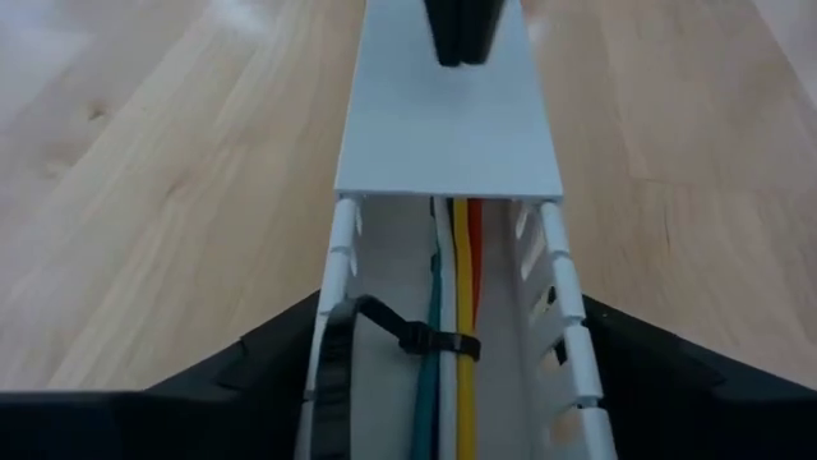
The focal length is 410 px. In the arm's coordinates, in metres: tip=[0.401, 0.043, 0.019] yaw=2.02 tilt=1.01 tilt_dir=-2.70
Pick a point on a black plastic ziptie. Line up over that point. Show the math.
Black plastic ziptie: at (428, 339)
Going straight down, the gripper lands at: (449, 309)
Offset right in the picture ≈ -0.005 m
Offset up in the picture ≈ -0.009 m
Picture right, in the arm's axes = (cos(yaw), sin(yaw)) = (cos(2.02), sin(2.02)) = (-0.434, 0.901)
Picture up, in the arm's axes = (-sin(yaw), cos(yaw)) = (-0.901, -0.434)
Move = offset right × picture right + offset up × picture up = -0.005 × (-0.434, 0.901) + (-0.009) × (-0.901, -0.434) = (0.010, -0.001) m
Goal = tip + move = (0.401, 0.043) + (0.010, -0.001) = (0.411, 0.042) m
Distance to move = √(0.010² + (-0.001)²) = 0.010 m
Lined up to begin with (within 0.02 m)? 0.010 < 0.02, so yes
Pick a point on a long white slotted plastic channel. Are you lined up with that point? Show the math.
Long white slotted plastic channel: at (555, 283)
Going straight down, the gripper lands at: (449, 309)
Offset right in the picture ≈ 0.022 m
Offset up in the picture ≈ -0.006 m, ignoring height (the point only appears above the landing spot because of the viewpoint)
Picture right, in the arm's axes = (cos(yaw), sin(yaw)) = (cos(2.02), sin(2.02)) = (-0.434, 0.901)
Picture up, in the arm's axes = (-sin(yaw), cos(yaw)) = (-0.901, -0.434)
Move = offset right × picture right + offset up × picture up = 0.022 × (-0.434, 0.901) + (-0.006) × (-0.901, -0.434) = (-0.004, 0.022) m
Goal = tip + move = (0.401, 0.043) + (-0.004, 0.022) = (0.397, 0.065) m
Distance to move = √((-0.004)² + 0.022²) = 0.022 m
Lined up (within 0.02 m)? 0.022 ≥ 0.02, so no
